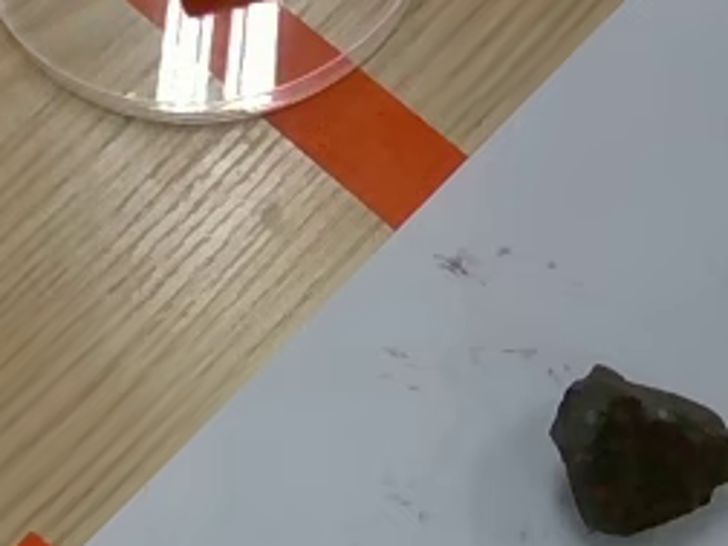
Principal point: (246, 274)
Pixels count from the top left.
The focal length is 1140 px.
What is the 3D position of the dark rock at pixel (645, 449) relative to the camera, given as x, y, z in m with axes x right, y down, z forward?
(0.059, 0.026, 0.167)
